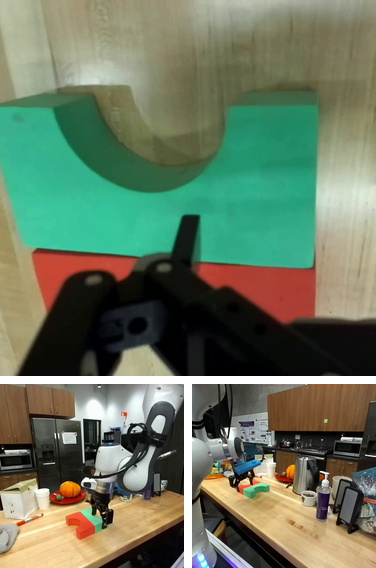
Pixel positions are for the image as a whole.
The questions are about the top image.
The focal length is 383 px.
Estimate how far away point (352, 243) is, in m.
0.21
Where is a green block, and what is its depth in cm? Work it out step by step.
Location: (153, 219)
Opposite edges: (3, 180), (316, 180)
Apparent span = 316 - 3 = 313 px
Real span ≈ 15.0 cm
Depth = focal length · real span / apparent span = 383 · 15.0 / 313 = 18.4 cm
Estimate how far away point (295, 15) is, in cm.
17.0
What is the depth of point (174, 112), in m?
0.20
